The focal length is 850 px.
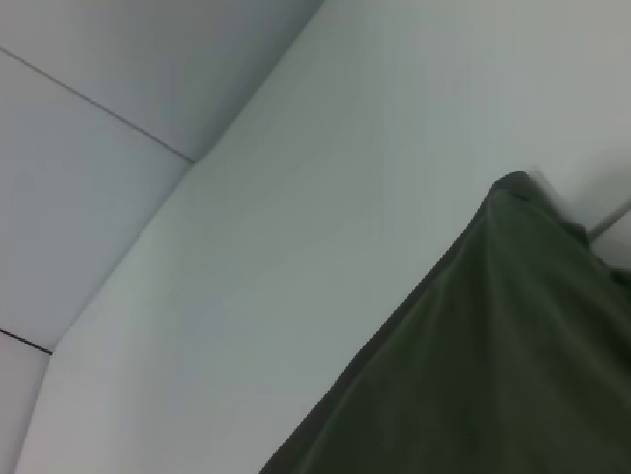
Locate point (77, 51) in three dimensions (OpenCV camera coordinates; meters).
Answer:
(-0.268, -0.210, 0.947)

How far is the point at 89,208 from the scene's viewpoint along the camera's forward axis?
3.526ft

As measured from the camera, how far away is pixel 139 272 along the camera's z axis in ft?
3.361

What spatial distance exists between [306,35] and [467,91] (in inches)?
16.63

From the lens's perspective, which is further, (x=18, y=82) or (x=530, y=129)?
(x=18, y=82)

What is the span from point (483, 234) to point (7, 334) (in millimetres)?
941

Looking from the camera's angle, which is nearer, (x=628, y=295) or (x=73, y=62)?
(x=628, y=295)

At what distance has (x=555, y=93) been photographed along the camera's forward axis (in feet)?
1.471

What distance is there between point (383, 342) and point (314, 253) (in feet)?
0.537

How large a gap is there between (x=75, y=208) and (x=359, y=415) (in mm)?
733

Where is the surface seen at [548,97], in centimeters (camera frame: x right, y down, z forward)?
(12.2, -7.3, 45.1)

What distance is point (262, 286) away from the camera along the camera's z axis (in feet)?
2.180

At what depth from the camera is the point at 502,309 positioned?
0.379 metres

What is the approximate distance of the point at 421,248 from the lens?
1.598 ft

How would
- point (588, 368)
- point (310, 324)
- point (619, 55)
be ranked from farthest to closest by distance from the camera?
point (310, 324), point (619, 55), point (588, 368)

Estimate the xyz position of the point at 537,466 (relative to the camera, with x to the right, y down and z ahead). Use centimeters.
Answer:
(8.3, 8.5, 32.5)

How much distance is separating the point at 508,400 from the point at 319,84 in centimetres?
49.4

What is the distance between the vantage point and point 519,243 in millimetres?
379

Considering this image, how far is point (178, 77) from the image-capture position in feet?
3.203

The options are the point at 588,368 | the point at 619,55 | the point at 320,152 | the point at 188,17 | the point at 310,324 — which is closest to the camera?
the point at 588,368

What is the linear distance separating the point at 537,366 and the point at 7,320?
97.6 centimetres

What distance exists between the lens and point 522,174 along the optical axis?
17.17 inches

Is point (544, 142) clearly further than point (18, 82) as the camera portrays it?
No
